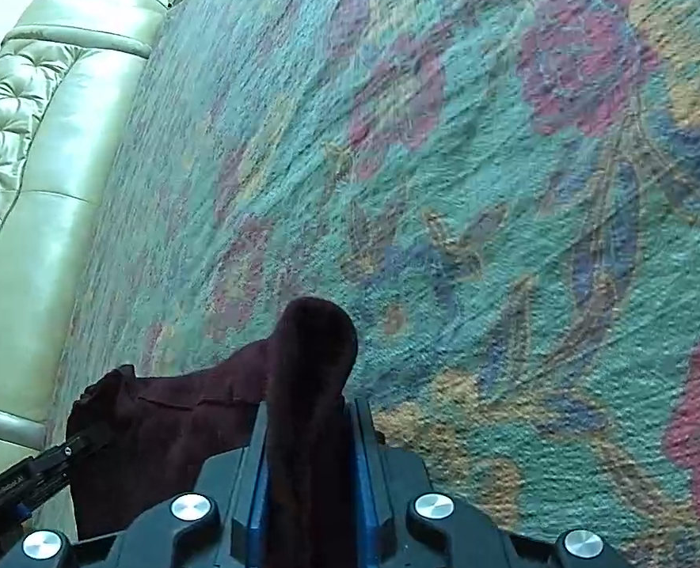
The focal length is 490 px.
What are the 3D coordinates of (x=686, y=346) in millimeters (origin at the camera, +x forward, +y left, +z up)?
(94, -79, -14)

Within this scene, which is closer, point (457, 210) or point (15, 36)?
point (457, 210)

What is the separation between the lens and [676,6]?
0.11 m

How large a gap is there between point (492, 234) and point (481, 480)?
76 mm

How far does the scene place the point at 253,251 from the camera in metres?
0.30

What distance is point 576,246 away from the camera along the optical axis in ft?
0.42

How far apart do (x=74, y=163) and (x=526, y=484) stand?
144.1cm

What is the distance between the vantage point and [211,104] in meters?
0.54

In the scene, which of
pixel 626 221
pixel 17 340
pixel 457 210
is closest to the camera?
pixel 626 221

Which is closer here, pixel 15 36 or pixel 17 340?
pixel 17 340

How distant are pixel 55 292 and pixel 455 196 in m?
1.21

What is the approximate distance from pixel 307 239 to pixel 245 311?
0.217 feet

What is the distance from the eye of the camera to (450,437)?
0.469 ft

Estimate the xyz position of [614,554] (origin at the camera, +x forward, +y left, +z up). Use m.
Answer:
(0.063, -0.045, -0.044)

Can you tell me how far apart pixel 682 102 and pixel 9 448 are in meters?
1.30

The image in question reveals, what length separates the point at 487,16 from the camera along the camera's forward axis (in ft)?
0.59

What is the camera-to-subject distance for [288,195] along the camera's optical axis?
28.5 cm

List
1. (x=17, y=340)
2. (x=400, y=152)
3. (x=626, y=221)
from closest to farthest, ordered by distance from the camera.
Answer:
(x=626, y=221) < (x=400, y=152) < (x=17, y=340)

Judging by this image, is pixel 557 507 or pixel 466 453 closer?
pixel 557 507

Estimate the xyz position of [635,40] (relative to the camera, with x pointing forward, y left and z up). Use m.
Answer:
(0.120, -0.090, 0.075)

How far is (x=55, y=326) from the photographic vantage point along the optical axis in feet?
3.49

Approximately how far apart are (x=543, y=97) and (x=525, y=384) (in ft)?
0.31

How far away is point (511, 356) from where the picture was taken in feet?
0.44
